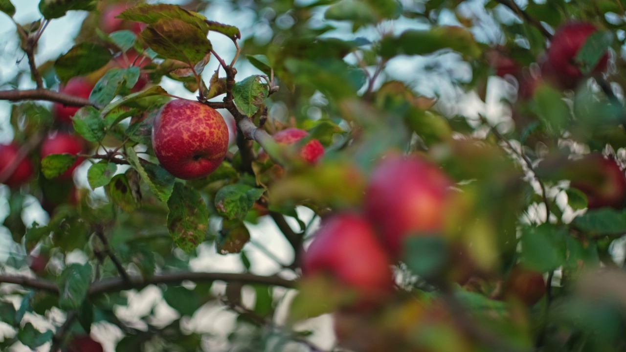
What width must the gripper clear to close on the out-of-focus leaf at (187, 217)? approx. 1.5 inches
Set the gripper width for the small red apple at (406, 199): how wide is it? approx. 2.3 inches
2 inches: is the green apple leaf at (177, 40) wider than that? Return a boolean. false
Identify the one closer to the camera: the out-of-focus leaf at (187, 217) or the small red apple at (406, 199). the small red apple
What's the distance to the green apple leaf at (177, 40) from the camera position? approx. 28.4 inches
